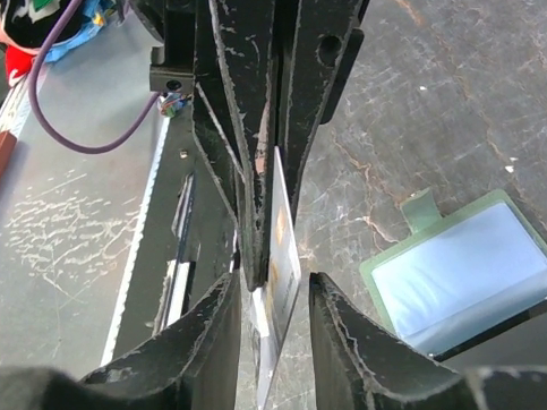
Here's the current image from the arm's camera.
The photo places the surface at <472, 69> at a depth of 380 mm.
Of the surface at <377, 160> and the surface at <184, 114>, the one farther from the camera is the surface at <184, 114>.
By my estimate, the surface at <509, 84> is 354 mm from the camera.
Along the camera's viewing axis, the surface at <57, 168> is 659 mm out.
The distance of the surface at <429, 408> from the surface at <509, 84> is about 365 mm.
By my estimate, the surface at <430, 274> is 297 mm from the camera.
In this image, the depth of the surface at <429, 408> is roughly 41 mm.
